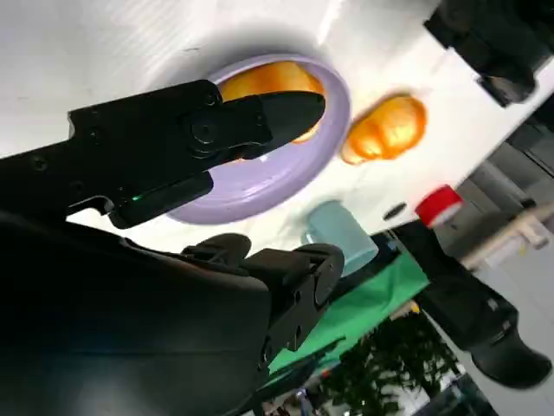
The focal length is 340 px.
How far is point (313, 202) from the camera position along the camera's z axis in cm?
48.2

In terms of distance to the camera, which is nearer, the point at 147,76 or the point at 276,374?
the point at 147,76

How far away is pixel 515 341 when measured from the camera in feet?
4.267

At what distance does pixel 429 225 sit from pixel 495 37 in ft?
1.933

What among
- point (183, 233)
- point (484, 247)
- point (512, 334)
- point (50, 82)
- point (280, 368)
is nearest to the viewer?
point (50, 82)

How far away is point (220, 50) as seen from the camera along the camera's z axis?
23.3 cm

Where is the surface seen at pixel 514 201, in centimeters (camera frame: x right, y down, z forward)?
(130.0, -5.3, 183.9)

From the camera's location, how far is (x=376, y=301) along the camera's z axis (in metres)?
1.050

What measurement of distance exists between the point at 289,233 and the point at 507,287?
7.015 ft

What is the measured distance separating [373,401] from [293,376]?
351.1 centimetres

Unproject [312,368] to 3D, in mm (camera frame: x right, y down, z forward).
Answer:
(131, 577, 1236)

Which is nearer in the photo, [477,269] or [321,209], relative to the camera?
[321,209]

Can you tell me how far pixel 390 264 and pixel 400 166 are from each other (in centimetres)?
64.1

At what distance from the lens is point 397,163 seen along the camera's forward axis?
0.516 meters

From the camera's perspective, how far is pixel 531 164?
201.0 cm

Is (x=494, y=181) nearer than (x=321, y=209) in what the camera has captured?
No

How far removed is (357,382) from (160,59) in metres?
4.613

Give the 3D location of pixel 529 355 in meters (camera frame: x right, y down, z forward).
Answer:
(0.955, 0.548, 1.271)

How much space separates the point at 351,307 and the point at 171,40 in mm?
932

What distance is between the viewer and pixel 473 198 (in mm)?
1948

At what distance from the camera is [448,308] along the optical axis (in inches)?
55.35

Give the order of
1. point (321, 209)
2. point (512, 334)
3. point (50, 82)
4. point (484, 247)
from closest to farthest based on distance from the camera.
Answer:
point (50, 82) → point (321, 209) → point (512, 334) → point (484, 247)

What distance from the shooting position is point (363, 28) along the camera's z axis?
279mm
